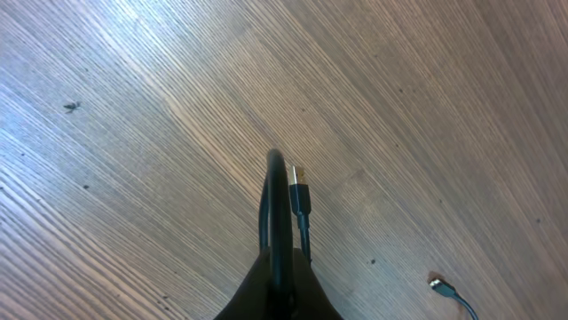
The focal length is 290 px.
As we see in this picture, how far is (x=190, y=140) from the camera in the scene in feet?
0.816

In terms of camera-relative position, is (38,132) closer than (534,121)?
Yes

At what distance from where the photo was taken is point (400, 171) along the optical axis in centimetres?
29.4

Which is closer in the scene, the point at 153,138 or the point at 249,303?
the point at 249,303

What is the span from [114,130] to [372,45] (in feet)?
0.778

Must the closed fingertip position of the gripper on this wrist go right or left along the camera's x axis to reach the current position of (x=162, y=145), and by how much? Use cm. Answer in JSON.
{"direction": "left", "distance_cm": 10.3}

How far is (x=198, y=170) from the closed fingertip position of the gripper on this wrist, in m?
0.178

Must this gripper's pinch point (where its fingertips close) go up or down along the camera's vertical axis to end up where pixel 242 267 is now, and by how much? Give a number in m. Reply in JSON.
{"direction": "down", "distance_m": 0.069}

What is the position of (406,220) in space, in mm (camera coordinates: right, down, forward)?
(130, 64, 306)

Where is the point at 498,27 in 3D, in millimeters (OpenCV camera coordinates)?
(216, -135, 287)

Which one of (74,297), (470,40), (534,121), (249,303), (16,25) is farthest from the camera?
(534,121)

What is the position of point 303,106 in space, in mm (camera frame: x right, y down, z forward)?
(18, -50, 263)

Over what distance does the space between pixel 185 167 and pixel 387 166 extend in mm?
194

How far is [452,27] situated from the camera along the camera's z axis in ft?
0.910

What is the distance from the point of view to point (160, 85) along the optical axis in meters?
0.236

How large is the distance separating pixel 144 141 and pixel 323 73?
0.548 feet

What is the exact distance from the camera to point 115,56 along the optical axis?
226 millimetres

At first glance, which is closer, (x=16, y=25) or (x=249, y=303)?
(x=249, y=303)

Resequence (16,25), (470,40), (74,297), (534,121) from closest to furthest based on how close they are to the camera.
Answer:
(16,25) < (74,297) < (470,40) < (534,121)

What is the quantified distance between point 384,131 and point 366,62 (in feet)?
0.222

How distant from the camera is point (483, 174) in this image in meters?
0.315

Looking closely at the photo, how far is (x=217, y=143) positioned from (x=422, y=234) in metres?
0.237

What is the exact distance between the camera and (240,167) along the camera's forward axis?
261 mm

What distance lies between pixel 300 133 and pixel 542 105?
27.7cm

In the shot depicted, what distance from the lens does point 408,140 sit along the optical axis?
0.951ft

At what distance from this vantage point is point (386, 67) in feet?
0.892

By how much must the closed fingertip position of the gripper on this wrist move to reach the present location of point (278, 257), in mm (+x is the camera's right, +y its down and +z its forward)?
(-1, -9, -20)
